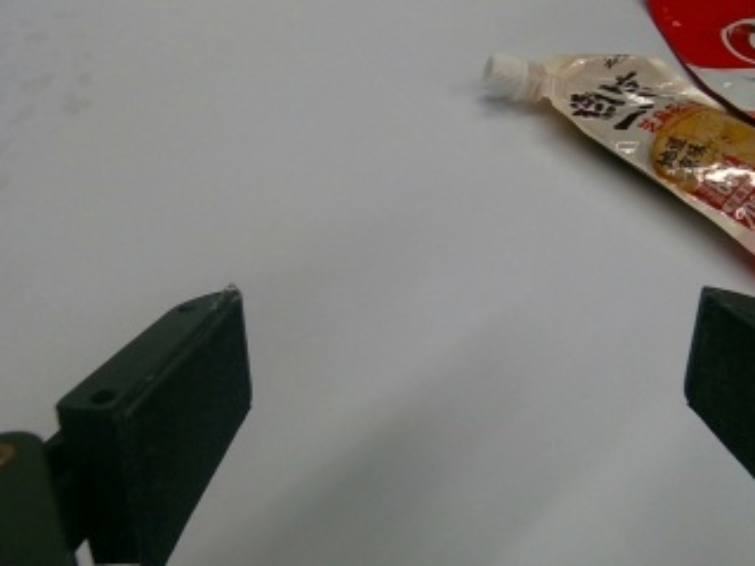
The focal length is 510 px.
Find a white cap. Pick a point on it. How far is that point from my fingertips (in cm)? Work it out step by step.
Where the fingertips would meet: at (457, 317), depth ≈ 11.4 cm
White cap: at (510, 79), depth ≈ 24.0 cm
Forward = object depth - fingertip depth = 24.0 - 11.4 = 12.6 cm
Right of the fingertips ≈ 3.6 cm
Down from the fingertips ≈ -10.4 cm
Distance = √(forward² + right² + down²) = √(12.6² + 3.6² + (-10.4)²) = 16.7 cm
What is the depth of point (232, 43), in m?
0.275
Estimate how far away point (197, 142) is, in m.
0.223
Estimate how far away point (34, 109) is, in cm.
23.0
